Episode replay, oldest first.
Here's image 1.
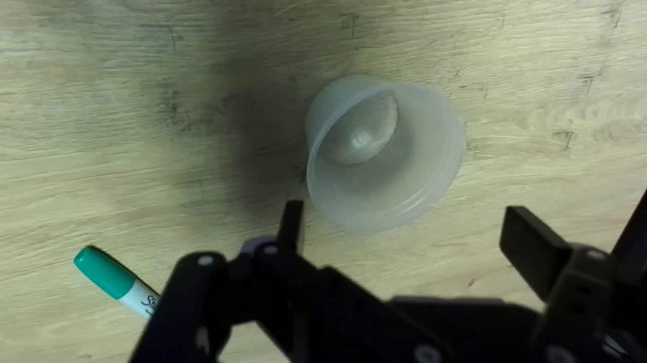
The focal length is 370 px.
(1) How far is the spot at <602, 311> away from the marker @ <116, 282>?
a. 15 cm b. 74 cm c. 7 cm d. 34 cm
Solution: d
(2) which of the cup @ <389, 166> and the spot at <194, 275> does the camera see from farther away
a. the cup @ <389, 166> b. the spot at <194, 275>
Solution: a
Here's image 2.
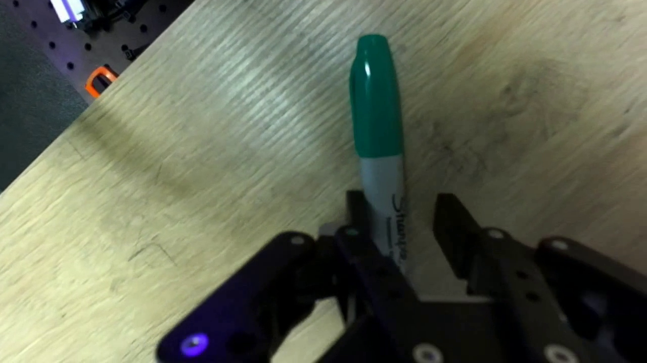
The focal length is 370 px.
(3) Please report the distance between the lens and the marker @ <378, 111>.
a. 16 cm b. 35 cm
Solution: a
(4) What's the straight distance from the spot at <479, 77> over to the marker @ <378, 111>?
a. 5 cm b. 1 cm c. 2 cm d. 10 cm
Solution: a
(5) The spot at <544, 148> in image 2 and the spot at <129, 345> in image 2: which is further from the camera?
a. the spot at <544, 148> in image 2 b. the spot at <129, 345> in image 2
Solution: b
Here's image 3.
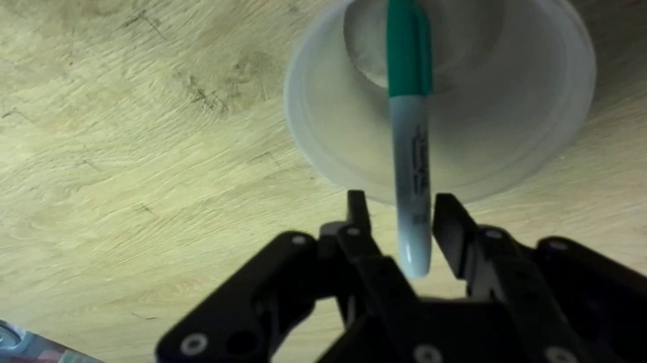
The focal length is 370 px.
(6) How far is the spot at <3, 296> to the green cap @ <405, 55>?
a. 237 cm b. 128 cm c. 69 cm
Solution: c
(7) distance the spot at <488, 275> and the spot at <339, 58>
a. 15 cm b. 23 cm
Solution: a
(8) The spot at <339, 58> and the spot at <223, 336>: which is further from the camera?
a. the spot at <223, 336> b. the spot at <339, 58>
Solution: b
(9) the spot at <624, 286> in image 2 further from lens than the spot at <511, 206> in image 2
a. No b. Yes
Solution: a
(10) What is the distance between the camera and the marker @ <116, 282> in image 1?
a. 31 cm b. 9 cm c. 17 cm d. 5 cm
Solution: a
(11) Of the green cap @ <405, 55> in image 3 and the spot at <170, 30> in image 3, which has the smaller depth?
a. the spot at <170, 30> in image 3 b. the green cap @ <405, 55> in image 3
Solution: b
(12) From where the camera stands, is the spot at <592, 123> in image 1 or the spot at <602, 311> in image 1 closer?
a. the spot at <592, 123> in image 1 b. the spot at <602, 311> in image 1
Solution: b
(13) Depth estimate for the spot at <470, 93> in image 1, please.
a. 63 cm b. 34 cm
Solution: b
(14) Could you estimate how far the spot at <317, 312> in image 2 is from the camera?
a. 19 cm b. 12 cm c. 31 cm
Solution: a
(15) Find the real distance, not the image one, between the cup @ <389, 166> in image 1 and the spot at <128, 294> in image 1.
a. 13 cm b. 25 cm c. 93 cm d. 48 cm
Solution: b
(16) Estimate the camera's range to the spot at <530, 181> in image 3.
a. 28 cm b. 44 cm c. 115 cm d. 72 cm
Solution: a
